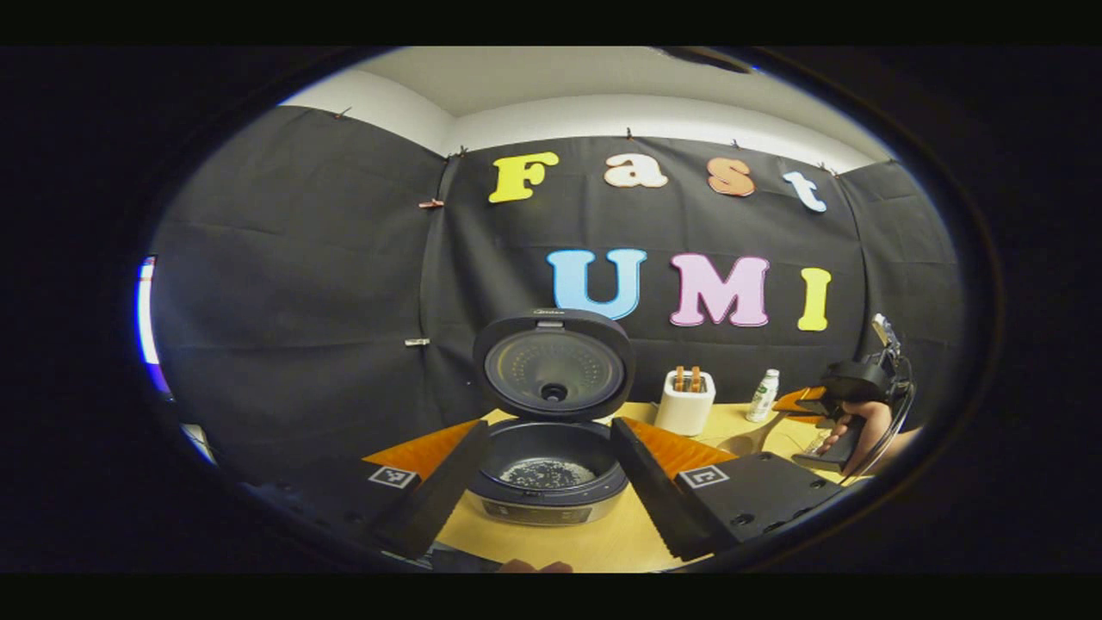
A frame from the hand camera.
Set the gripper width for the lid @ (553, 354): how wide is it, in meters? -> approximately 0.244 m
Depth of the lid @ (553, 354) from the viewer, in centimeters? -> approximately 41.5 cm
